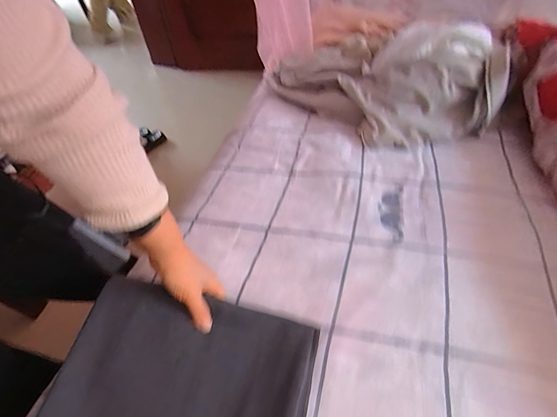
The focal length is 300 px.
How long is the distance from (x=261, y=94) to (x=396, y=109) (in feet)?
1.348

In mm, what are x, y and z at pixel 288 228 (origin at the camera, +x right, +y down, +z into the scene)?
(17, 36, 525)

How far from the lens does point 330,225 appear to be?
0.519 meters

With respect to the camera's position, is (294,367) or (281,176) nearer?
(294,367)

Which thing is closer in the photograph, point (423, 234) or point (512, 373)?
point (512, 373)

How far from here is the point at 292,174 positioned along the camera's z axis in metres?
0.627

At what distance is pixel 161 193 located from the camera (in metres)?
0.336

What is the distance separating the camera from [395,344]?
388 millimetres

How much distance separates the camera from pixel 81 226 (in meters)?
0.313

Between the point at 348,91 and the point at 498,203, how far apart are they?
38.1cm

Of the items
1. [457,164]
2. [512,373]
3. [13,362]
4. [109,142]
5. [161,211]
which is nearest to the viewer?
[109,142]

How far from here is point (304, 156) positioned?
0.646 meters

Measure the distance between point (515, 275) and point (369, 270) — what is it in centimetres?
22.8

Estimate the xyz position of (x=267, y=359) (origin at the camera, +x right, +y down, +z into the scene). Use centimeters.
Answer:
(-1.3, 18.3, 35.6)

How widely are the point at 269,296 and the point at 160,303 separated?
15.3cm

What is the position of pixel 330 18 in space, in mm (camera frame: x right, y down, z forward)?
(154, -561, 872)

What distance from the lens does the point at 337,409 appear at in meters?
0.354

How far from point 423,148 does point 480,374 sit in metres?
0.426

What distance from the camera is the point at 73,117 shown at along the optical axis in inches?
9.79

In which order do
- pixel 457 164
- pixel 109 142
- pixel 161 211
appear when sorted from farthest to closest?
pixel 457 164
pixel 161 211
pixel 109 142

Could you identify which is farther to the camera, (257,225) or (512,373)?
(257,225)

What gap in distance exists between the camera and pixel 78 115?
0.825 ft

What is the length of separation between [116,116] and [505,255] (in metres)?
0.581
